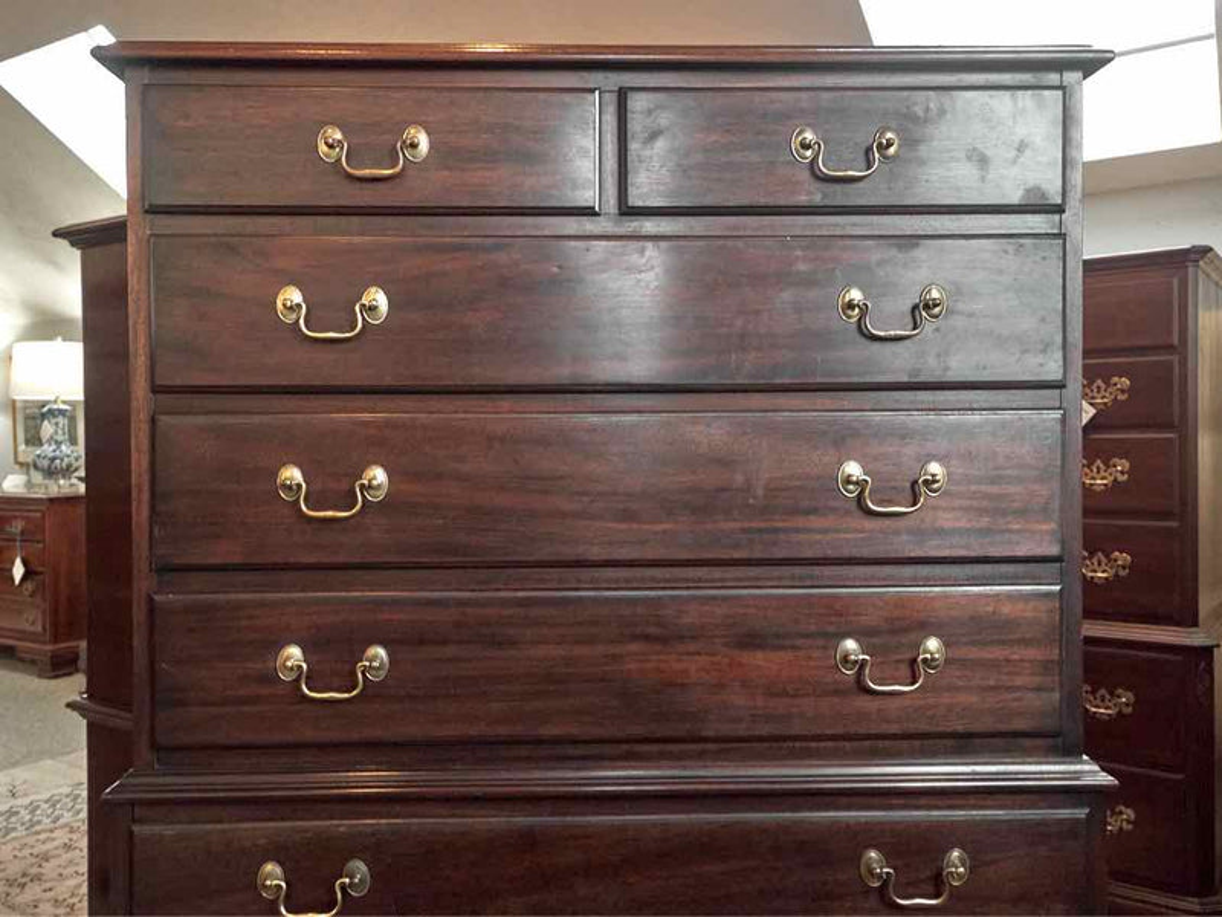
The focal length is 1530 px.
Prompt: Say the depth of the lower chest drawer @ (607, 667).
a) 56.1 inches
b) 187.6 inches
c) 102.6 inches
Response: a)

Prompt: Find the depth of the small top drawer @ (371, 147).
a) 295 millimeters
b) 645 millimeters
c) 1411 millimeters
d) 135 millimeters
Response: c)

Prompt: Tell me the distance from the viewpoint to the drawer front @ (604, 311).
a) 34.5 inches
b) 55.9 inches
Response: b)

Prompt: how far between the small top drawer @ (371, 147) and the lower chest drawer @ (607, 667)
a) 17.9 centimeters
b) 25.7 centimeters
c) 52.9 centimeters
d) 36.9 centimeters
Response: c)

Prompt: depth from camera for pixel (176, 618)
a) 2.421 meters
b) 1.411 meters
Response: b)

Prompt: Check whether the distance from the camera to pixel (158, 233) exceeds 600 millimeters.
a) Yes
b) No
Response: a)

